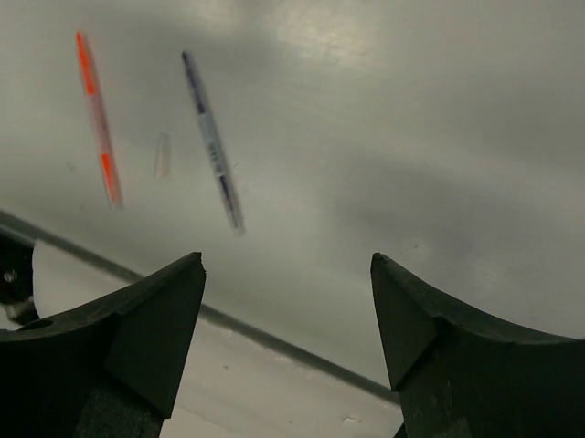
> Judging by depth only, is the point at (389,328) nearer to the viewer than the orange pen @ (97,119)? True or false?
true
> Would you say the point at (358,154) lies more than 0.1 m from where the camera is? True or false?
true
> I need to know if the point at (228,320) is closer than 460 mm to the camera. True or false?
true
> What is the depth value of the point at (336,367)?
Seen from the camera, the point at (336,367) lies at a depth of 32.1 cm.
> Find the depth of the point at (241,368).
The depth of the point at (241,368) is 34.9 cm.
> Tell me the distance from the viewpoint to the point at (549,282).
The camera is separated from the point at (549,282) by 24.3 cm.
